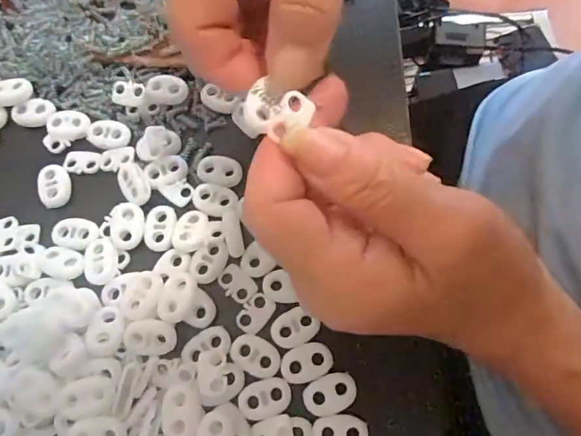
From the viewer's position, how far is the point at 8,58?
252 millimetres

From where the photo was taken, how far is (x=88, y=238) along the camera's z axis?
222mm

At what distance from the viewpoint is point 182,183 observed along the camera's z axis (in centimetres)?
23.1

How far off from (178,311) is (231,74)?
102 millimetres

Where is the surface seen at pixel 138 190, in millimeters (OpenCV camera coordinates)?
(-74, -14, 226)

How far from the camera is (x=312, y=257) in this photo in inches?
5.57

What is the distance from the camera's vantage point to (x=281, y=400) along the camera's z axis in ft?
0.638

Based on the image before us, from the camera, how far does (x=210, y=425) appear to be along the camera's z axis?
18.6cm

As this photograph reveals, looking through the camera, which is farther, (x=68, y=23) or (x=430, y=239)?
(x=68, y=23)

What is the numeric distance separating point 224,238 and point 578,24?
148.4 centimetres

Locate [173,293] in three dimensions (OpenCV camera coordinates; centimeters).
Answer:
(-5.2, 3.3, 20.3)

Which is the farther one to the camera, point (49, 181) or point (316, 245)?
point (49, 181)

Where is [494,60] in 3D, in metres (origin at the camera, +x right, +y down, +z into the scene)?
(0.311, -0.239, 0.702)

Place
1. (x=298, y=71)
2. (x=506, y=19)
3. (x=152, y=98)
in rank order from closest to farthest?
(x=298, y=71), (x=152, y=98), (x=506, y=19)

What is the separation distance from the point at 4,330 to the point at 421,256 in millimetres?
180

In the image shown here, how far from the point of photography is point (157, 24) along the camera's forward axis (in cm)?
25.7

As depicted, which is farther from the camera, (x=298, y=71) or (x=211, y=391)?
(x=211, y=391)

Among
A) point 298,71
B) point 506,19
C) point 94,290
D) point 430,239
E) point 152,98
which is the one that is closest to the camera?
point 430,239

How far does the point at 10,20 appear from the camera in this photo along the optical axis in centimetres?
26.1

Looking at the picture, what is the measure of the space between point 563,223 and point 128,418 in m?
0.243

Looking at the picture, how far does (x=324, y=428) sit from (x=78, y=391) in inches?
4.01

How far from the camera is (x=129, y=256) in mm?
221

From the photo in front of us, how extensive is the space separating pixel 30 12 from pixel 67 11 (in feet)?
0.070
